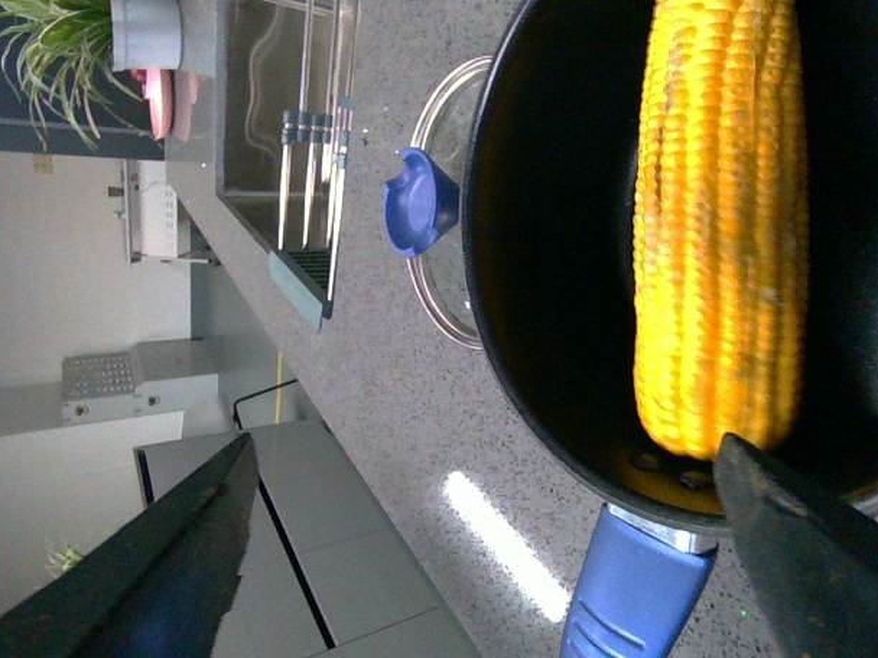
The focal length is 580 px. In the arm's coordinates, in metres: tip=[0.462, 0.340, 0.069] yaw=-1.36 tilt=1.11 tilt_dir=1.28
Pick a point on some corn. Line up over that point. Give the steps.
Corn: pixel (722, 182)
Spot straight below the gripper: (870, 382)
Error right in the picture ~ -0.022 m
Error up in the picture ~ 0.058 m
Picture right, in the arm's axes = (cos(yaw), sin(yaw)) = (cos(-1.36), sin(-1.36)) = (0.209, -0.978)
Picture up, in the arm's axes = (-sin(yaw), cos(yaw)) = (0.978, 0.209)
Move = error right * picture right + error up * picture up = -0.022 * (0.209, -0.978) + 0.058 * (0.978, 0.209) = (0.052, 0.034) m
Goal = tip + move = (0.462, 0.340) + (0.052, 0.034) = (0.514, 0.374) m
Distance to move = sqrt(0.052**2 + 0.034**2) = 0.062 m
Lined up before the move (within 0.02 m)? 0.062 >= 0.02, so no
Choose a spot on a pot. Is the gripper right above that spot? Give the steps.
Pot: pixel (549, 175)
Spot straight below the gripper: (870, 382)
Error right in the picture ~ -0.096 m
Error up in the picture ~ 0.070 m
Picture right, in the arm's axes = (cos(yaw), sin(yaw)) = (cos(-1.36), sin(-1.36)) = (0.209, -0.978)
Picture up, in the arm's axes = (-sin(yaw), cos(yaw)) = (0.978, 0.209)
Move = error right * picture right + error up * picture up = -0.096 * (0.209, -0.978) + 0.070 * (0.978, 0.209) = (0.048, 0.109) m
Goal = tip + move = (0.462, 0.340) + (0.048, 0.109) = (0.510, 0.449) m
Distance to move = sqrt(0.048**2 + 0.109**2) = 0.119 m
Lined up (within 0.02 m)? 0.119 >= 0.02, so no
